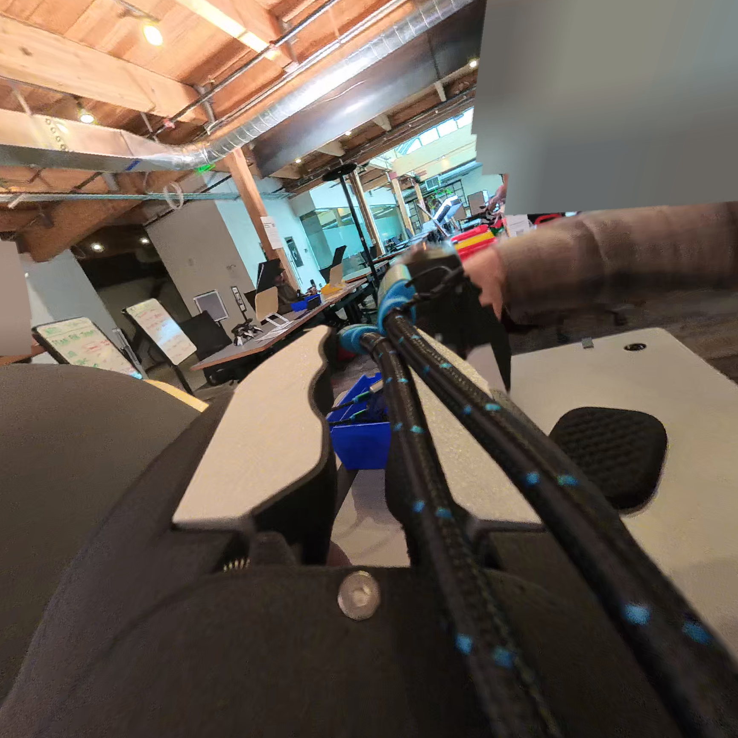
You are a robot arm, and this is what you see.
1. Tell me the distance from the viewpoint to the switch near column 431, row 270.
200 mm
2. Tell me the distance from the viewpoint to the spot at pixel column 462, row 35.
3280 mm
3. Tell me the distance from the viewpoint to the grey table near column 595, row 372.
649 mm
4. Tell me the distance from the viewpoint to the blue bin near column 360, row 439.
588 mm
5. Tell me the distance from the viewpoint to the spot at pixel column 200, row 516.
63 mm
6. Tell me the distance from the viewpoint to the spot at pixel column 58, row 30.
2541 mm
